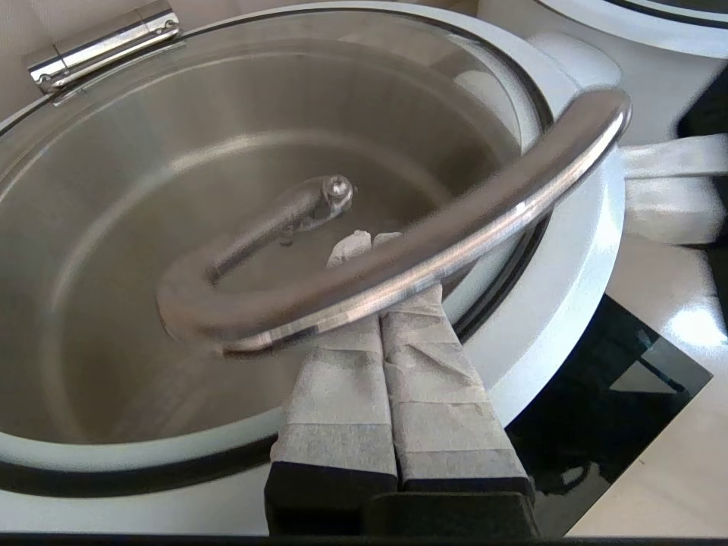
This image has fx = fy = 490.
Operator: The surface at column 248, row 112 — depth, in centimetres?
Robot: 37.7 cm
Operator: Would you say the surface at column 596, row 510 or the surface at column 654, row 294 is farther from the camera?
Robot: the surface at column 654, row 294
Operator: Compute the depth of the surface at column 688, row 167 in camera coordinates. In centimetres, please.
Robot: 21.0 cm
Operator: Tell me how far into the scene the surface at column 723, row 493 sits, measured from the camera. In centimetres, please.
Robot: 30.8 cm
